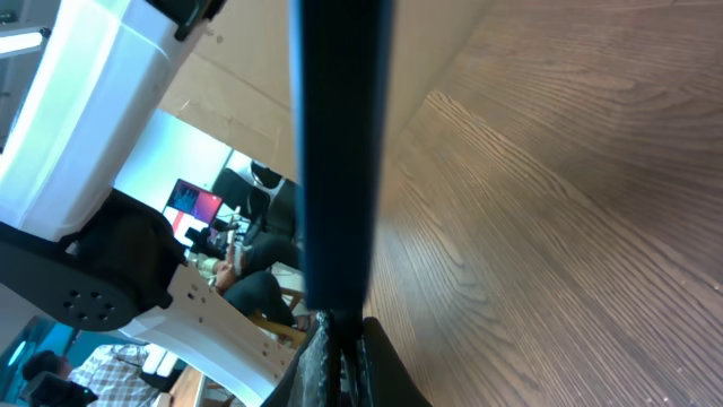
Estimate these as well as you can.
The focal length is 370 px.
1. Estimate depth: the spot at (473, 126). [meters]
0.627 m
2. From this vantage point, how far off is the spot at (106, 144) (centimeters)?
21.8 cm
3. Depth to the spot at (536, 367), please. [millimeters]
347 mm
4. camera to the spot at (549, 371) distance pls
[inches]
13.2 in
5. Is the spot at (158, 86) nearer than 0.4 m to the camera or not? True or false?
true
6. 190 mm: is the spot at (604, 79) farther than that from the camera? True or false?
true
